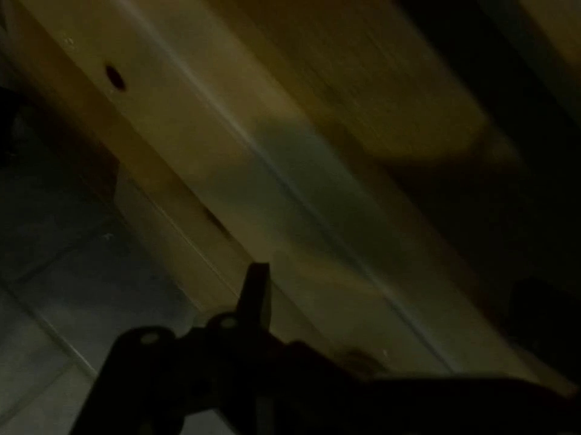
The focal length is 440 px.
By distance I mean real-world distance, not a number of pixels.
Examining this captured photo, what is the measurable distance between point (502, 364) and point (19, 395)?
0.79 metres

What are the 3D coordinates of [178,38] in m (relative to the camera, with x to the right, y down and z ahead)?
(-0.041, -0.065, 0.163)

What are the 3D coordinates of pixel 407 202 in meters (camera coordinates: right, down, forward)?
(0.041, -0.005, 0.154)

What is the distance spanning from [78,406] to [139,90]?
714 millimetres

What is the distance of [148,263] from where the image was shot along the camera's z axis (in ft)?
2.79

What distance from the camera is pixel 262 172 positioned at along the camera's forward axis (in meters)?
0.18

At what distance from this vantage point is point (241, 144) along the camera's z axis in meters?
0.17

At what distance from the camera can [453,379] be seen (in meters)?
0.09

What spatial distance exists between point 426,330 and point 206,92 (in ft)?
0.41

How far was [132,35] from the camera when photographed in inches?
7.03

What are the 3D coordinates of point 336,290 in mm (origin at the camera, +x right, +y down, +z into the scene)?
(20, 32, 192)

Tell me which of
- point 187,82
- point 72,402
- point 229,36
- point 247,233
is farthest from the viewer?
point 72,402

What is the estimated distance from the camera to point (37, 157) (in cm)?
82.8

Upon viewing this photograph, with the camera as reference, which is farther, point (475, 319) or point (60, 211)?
point (60, 211)

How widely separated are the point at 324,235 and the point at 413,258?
37 mm

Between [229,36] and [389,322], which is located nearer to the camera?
[229,36]

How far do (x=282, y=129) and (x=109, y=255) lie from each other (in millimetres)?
756

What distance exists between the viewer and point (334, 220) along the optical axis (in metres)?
0.17

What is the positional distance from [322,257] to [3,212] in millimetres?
779

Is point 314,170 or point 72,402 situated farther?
point 72,402

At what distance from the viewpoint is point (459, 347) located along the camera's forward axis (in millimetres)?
162

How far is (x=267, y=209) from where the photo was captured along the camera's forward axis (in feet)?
0.62

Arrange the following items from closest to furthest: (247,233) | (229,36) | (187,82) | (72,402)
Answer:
(229,36) → (187,82) → (247,233) → (72,402)
